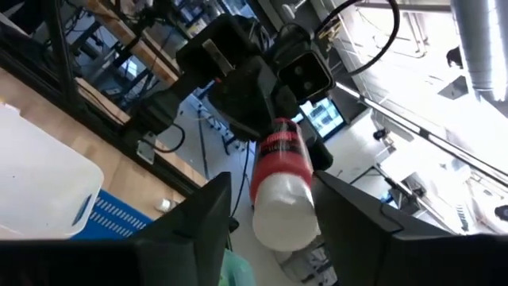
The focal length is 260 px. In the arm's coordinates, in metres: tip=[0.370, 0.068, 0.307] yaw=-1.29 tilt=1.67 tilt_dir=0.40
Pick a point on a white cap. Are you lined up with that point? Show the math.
White cap: at (286, 214)
Going straight down, the gripper lands at: (277, 185)
Error right in the picture ~ 0.009 m
Error up in the picture ~ -0.008 m
Picture right, in the arm's axes = (cos(yaw), sin(yaw)) = (cos(-1.29), sin(-1.29)) = (0.277, -0.961)
Picture up, in the arm's axes = (-sin(yaw), cos(yaw)) = (0.961, 0.277)
Move = error right * picture right + error up * picture up = 0.009 * (0.277, -0.961) + (-0.008) * (0.961, 0.277) = (-0.005, -0.011) m
Target = tip + move = (0.370, 0.068) + (-0.005, -0.011) = (0.365, 0.057) m
Length of the move = sqrt((-0.005)**2 + (-0.011)**2) = 0.012 m
Lined up (within 0.02 m)? 0.012 < 0.02, so yes
